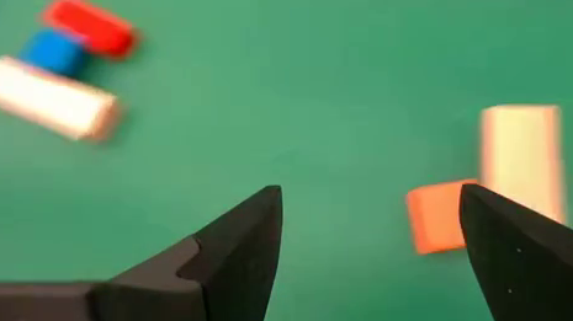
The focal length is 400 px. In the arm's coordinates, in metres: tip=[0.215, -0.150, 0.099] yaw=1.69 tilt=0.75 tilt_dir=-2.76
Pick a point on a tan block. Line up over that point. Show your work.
Tan block: at (524, 155)
Where the gripper would land: (399, 237)
Gap right in the image: about 0.061 m
Gap up in the image: about 0.034 m
Image right, in the arm's axes = (cos(yaw), sin(yaw)) = (cos(1.69), sin(1.69)) = (-0.119, 0.993)
Image up, in the arm's axes = (-sin(yaw), cos(yaw)) = (-0.993, -0.119)
Move = gap right * image right + gap up * image up = 0.061 * (-0.119, 0.993) + 0.034 * (-0.993, -0.119) = (-0.041, 0.057) m
Goal = tip + move = (0.215, -0.150) + (-0.041, 0.057) = (0.174, -0.093) m
Distance to move = sqrt((-0.041)^2 + 0.057^2) = 0.070 m
Lined up before the move (within 0.02 m)? 0.070 >= 0.02, so no
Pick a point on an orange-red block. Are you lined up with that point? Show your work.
Orange-red block: at (439, 215)
Where the gripper would land: (399, 237)
Gap right in the image: about 0.021 m
Gap up in the image: about 0.009 m
Image right, in the arm's axes = (cos(yaw), sin(yaw)) = (cos(1.69), sin(1.69)) = (-0.119, 0.993)
Image up, in the arm's axes = (-sin(yaw), cos(yaw)) = (-0.993, -0.119)
Move = gap right * image right + gap up * image up = 0.021 * (-0.119, 0.993) + 0.009 * (-0.993, -0.119) = (-0.011, 0.020) m
Goal = tip + move = (0.215, -0.150) + (-0.011, 0.020) = (0.204, -0.130) m
Distance to move = sqrt((-0.011)^2 + 0.020^2) = 0.023 m
Lined up (within 0.02 m)? 0.023 >= 0.02, so no
